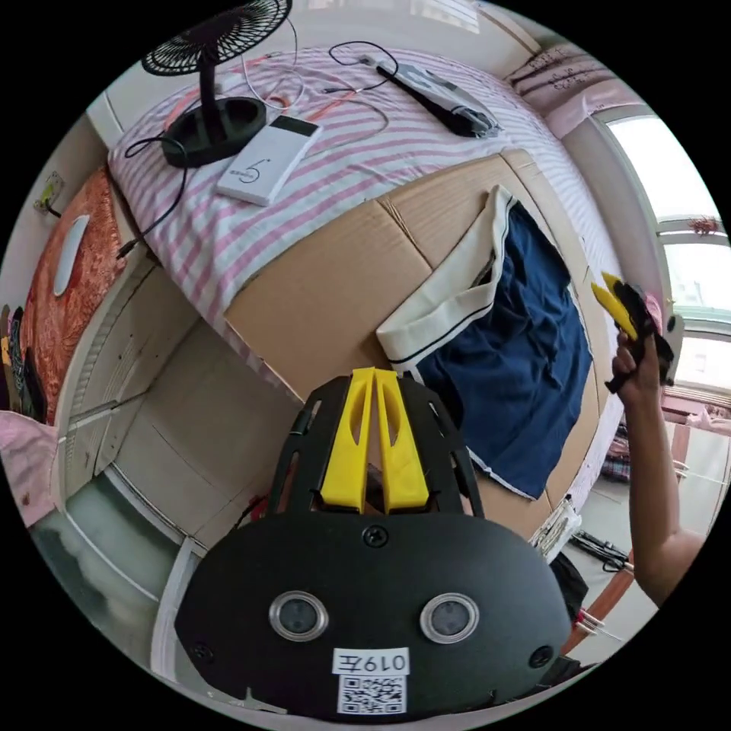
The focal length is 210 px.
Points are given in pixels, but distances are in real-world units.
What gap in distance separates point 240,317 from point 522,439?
3.261 feet

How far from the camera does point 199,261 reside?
0.382 m

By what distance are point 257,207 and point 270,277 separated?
21.7 centimetres

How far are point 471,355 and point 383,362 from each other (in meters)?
0.275

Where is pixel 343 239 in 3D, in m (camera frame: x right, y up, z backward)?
(-0.065, 0.322, -0.460)

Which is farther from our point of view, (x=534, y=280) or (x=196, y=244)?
(x=534, y=280)

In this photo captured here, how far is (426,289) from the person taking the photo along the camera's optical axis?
533mm

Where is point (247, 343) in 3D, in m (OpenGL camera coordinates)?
(-0.266, 0.064, -0.420)

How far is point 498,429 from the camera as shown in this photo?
645 mm

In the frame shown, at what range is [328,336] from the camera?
47.2 centimetres

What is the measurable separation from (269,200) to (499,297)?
733 mm

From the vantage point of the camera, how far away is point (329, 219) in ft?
1.536

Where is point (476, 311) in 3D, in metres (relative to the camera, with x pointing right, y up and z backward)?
(0.311, 0.179, -0.567)

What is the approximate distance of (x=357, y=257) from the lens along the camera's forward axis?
0.476 metres

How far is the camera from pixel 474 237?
1.907ft

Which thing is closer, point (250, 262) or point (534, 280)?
point (250, 262)

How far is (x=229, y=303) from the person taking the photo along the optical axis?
0.419m

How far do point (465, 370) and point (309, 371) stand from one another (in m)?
0.425

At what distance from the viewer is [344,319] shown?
18.89 inches

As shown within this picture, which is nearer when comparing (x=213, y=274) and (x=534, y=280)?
(x=213, y=274)

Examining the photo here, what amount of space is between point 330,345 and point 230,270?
30.4cm
